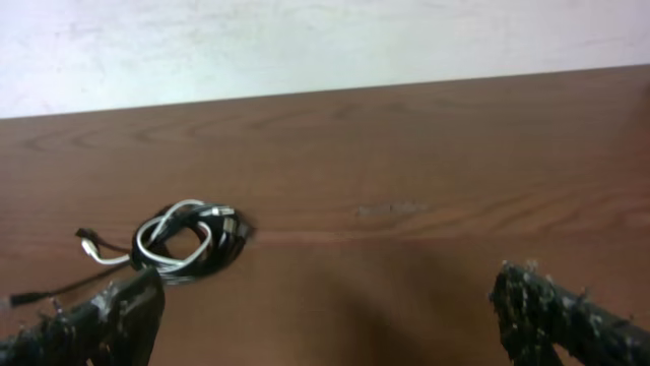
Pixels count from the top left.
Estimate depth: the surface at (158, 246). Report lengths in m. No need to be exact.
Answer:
Approximately 0.34 metres.
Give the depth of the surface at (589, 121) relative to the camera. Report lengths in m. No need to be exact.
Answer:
0.45 metres or so.
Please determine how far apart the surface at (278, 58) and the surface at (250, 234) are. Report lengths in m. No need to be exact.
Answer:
Approximately 0.32 metres.
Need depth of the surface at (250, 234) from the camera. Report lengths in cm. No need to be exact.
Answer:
It's roughly 35 centimetres from the lens.
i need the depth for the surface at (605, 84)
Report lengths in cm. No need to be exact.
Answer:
About 51 centimetres.
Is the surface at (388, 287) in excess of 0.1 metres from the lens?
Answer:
Yes.
